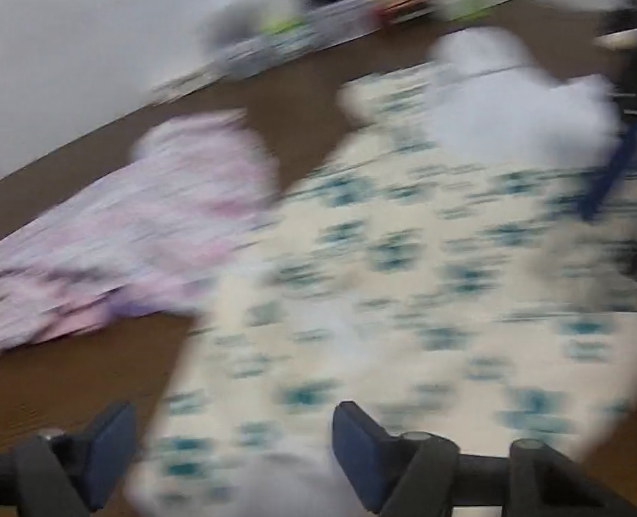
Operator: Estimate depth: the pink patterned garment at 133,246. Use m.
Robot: 0.379 meters.
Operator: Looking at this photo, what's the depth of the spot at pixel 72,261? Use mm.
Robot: 360 millimeters.
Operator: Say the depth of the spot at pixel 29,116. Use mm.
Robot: 612 millimeters.
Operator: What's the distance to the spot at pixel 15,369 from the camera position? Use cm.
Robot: 33.2 centimeters.
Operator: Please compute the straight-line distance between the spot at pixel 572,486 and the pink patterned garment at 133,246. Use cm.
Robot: 35.7 centimeters.
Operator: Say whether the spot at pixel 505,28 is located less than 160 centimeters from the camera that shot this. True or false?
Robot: True.
